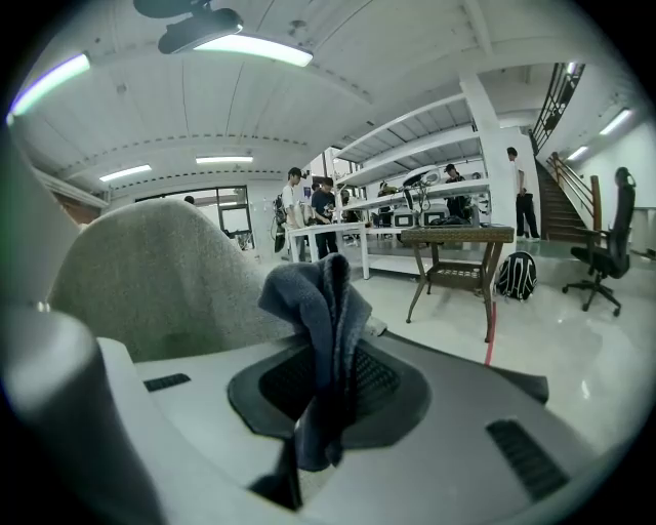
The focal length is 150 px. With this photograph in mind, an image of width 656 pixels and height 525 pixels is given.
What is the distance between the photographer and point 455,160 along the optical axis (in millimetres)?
1333

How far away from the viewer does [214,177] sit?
146.42 inches

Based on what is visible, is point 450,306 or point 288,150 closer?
point 450,306

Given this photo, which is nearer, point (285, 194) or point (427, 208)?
point (427, 208)

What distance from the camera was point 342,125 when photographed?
2572 mm

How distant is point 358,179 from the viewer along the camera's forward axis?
7.138ft

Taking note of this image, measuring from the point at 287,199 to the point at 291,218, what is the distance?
27.8cm

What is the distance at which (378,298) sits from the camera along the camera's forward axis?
58.46 inches

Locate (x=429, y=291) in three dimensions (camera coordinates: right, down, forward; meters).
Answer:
(0.985, 0.329, 1.380)

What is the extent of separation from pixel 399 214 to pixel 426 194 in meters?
0.471

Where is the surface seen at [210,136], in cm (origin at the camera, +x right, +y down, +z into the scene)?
(-236.2, -238.2, 204.7)

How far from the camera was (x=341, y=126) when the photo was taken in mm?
2602

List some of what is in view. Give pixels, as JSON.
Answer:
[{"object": "cloth", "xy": [323, 298]}, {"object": "wooden table", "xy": [456, 241]}, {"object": "backpack", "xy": [518, 276]}]

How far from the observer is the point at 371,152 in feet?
6.828

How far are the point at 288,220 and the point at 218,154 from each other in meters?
2.865

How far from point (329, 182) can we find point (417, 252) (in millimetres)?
1899

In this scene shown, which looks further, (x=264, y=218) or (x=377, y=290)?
(x=264, y=218)

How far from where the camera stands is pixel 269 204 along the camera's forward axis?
14.833ft
